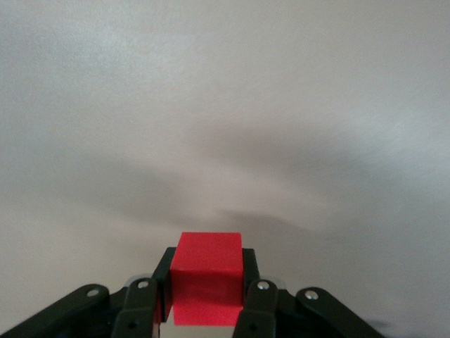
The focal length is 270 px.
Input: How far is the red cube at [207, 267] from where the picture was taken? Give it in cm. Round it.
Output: The red cube at [207, 267] sits about 13cm away.
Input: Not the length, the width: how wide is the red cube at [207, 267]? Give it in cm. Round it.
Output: About 3cm, judging by the image.
